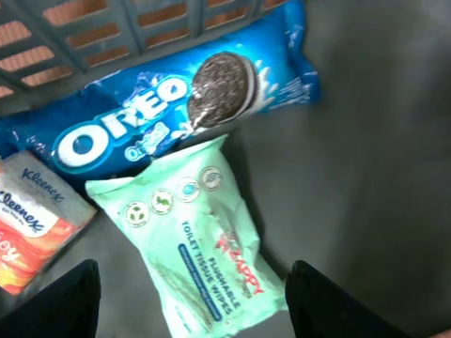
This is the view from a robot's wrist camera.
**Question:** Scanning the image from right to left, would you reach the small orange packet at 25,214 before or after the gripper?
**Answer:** after

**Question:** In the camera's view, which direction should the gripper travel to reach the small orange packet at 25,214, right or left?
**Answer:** left

